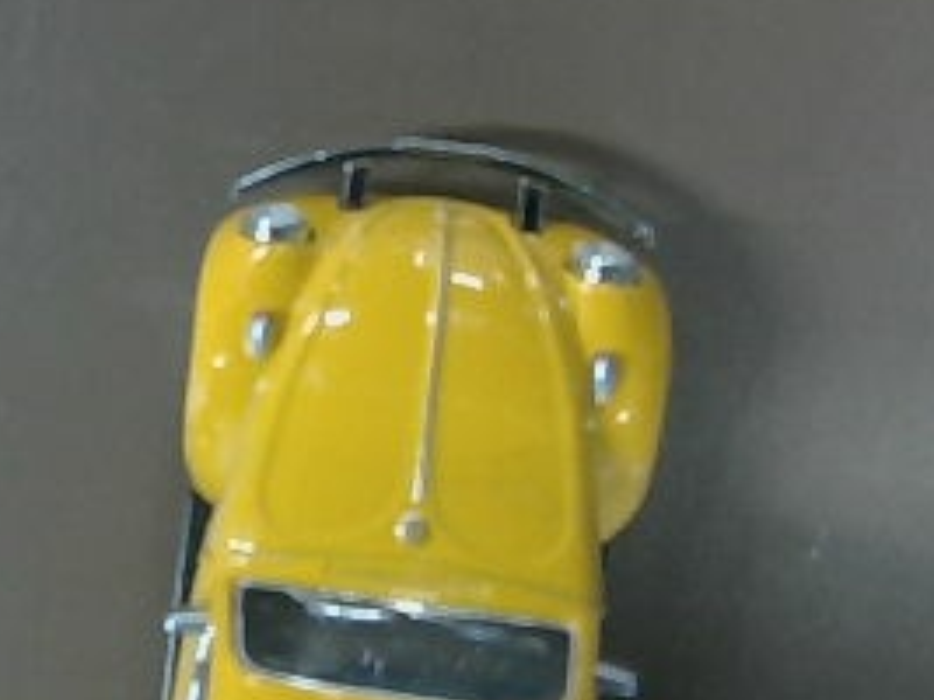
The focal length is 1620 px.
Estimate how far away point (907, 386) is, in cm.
17.9
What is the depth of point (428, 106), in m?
0.180
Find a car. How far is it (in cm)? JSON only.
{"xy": [428, 365], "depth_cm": 15.0}
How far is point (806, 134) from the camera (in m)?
0.178
